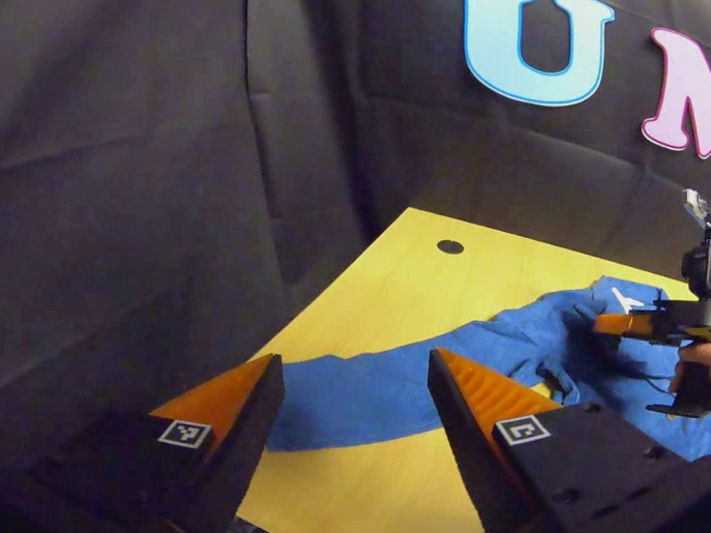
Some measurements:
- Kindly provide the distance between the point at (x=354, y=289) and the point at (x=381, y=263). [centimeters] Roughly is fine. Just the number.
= 10
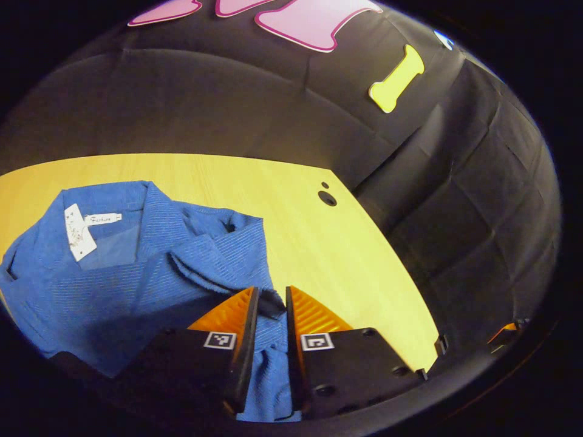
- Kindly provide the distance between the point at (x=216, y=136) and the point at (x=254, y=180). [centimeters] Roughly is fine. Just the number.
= 12
